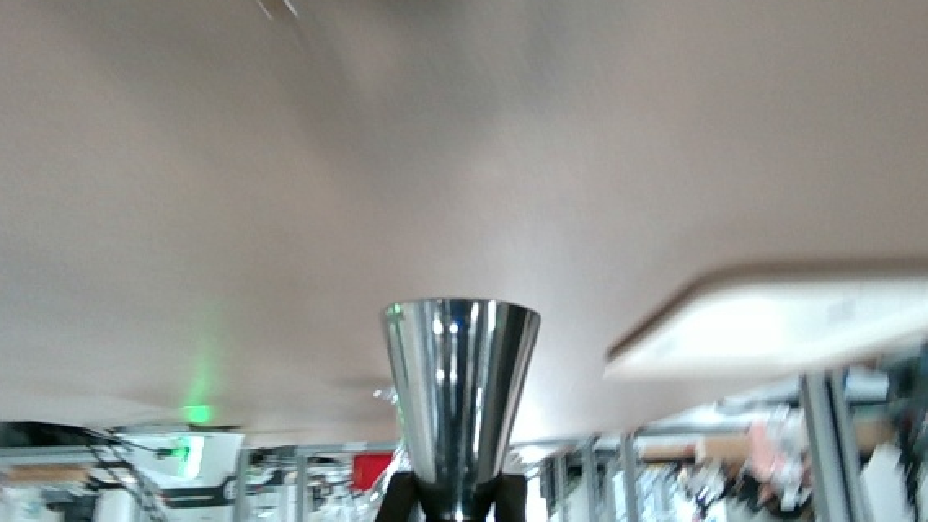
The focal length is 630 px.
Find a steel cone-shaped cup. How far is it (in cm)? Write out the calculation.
Position in the image: (460, 353)
Edge pixels: (461, 299), (461, 521)
Apparent span = 521 - 299 = 222 px
Physical span ≈ 4.9 cm
Depth = focal length × physical span / apparent span = 630 × 4.9 / 222 = 13.9 cm
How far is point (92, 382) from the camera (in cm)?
65.1
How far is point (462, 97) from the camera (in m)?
0.186
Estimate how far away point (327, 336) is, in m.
0.484
